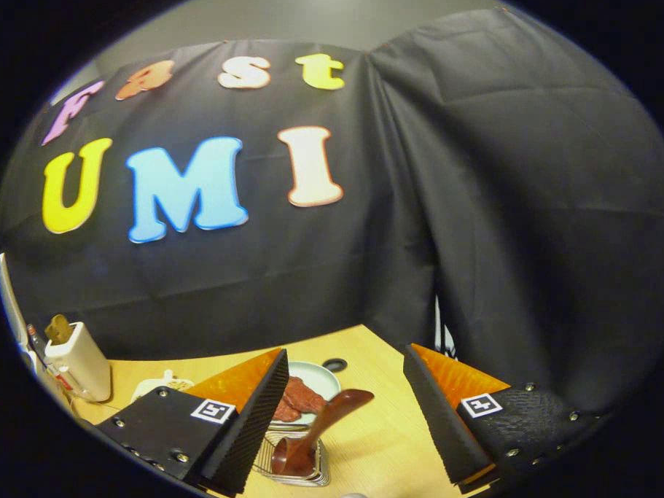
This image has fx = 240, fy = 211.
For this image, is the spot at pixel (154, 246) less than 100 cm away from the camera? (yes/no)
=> Yes
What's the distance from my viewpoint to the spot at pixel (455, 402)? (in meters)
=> Roughly 0.065 m
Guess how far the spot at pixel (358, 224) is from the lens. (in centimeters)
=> Roughly 71.6 cm
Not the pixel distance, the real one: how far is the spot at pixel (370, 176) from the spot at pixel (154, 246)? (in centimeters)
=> Roughly 70.1 cm
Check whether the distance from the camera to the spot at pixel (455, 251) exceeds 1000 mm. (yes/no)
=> No
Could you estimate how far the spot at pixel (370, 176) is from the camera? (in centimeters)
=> Roughly 74.0 cm
